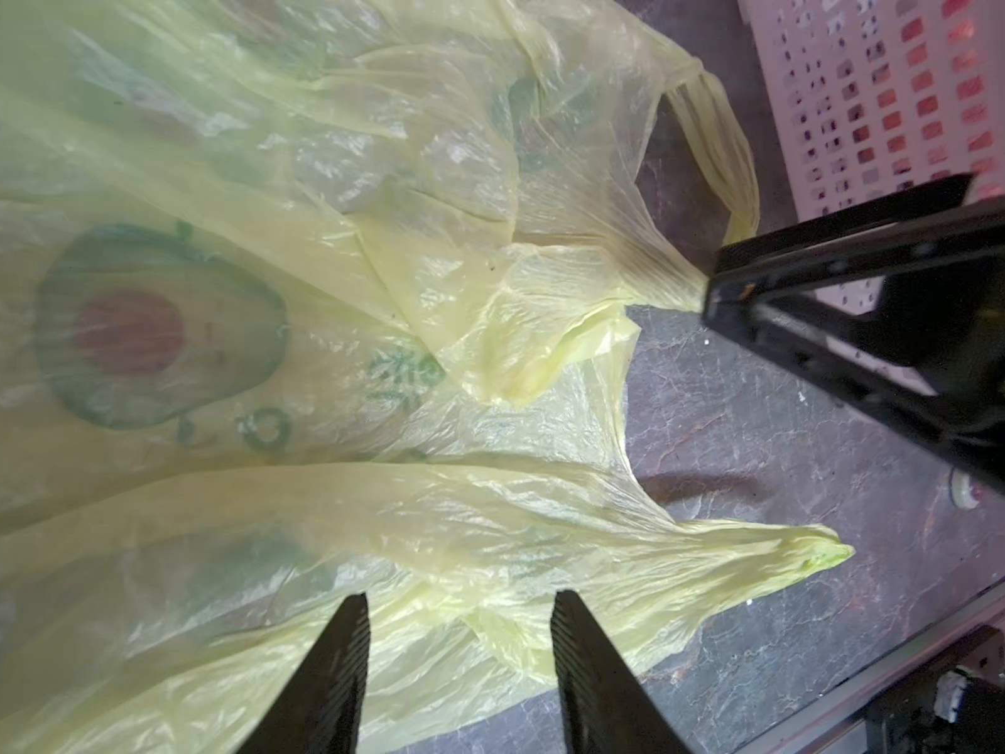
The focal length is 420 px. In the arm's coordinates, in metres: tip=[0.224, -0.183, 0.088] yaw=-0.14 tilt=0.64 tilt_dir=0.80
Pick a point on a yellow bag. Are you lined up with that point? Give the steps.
Yellow bag: at (266, 249)
Where the gripper would land if lowered straight down: (395, 535)
Gap right in the picture: about -0.042 m
Gap up in the picture: about 0.089 m
Picture right, in the arm's axes = (cos(yaw), sin(yaw)) = (cos(-0.14), sin(-0.14)) = (0.990, -0.140)
Picture up, in the arm's axes = (-sin(yaw), cos(yaw)) = (0.140, 0.990)
Move = gap right * picture right + gap up * picture up = -0.042 * (0.990, -0.140) + 0.089 * (0.140, 0.990) = (-0.029, 0.094) m
New position = tip + move = (0.224, -0.183) + (-0.029, 0.094) = (0.195, -0.089) m
Distance to move = sqrt((-0.029)^2 + 0.094^2) = 0.098 m
Lined up (within 0.02 m)? 0.098 >= 0.02, so no
